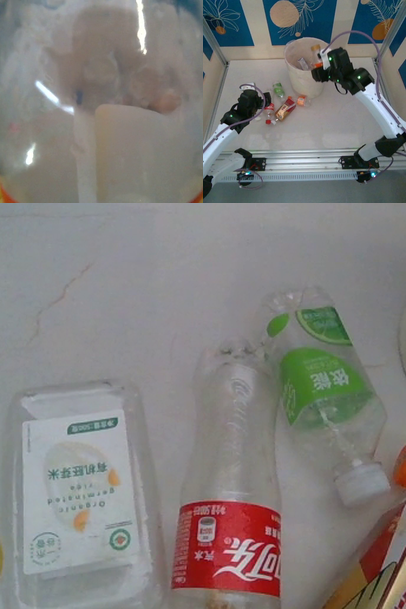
Please state the horizontal and vertical adjustment that aligns the gripper's axis with the bronze-labelled bottle near 399,590. [inches] Return JSON. Positive means right and up. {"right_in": 3.6, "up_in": -5.5}
wrist camera vertical offset from the gripper's centerline to the red-labelled bottle near 228,543
[inches] Return JSON. Count up as positive. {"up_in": -4.8}
How far does the arm still need to advance before the fingertips are even with the green-labelled bottle near 322,390 in inches? Return JSON. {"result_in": 8.0}
In the direction the gripper is pointing, how far off is the bronze-labelled bottle near 399,590 in inches? Return JSON. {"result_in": 3.8}
